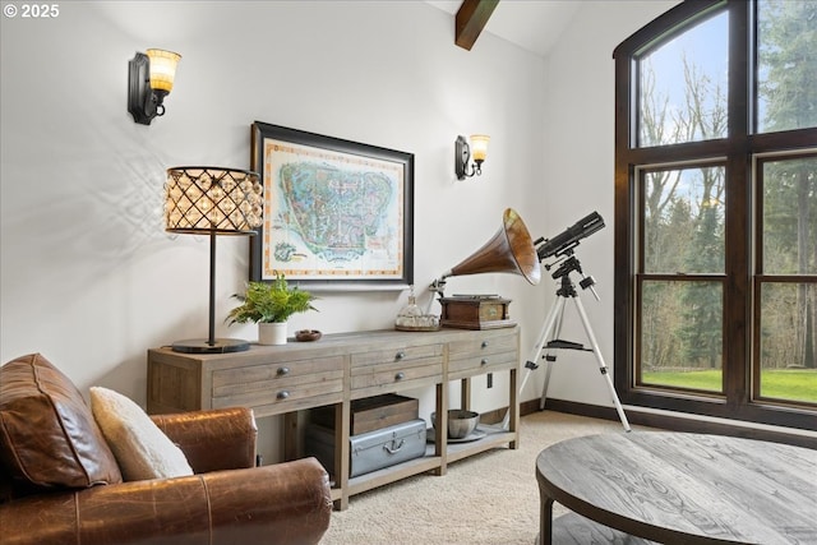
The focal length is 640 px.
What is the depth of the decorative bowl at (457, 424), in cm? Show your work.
Edges: (431, 421), (478, 421)
Actual size ≈ 27.8 cm
Size in pixels = 478 - 431 = 47 px
Distance = focal length * actual size / size in pixels = 640 * 27.8 / 47 = 378.6 cm
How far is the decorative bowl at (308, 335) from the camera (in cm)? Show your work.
Edges: (294, 335), (322, 335)
Actual size ≈ 13.2 cm
Size in pixels = 322 - 294 = 28 px
Distance = focal length * actual size / size in pixels = 640 * 13.2 / 28 = 301.7 cm
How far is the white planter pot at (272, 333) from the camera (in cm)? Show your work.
Edges: (257, 333), (287, 333)
Actual size ≈ 13.1 cm
Size in pixels = 287 - 257 = 30 px
Distance = focal length * actual size / size in pixels = 640 * 13.1 / 30 = 279.5 cm
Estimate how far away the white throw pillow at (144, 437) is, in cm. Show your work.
Edges: (90, 388), (193, 475)
Actual size ≈ 34.3 cm
Size in pixels = sqrt((193 - 90)^2 + (475 - 388)^2) = 135 px
Distance = focal length * actual size / size in pixels = 640 * 34.3 / 135 = 162.6 cm
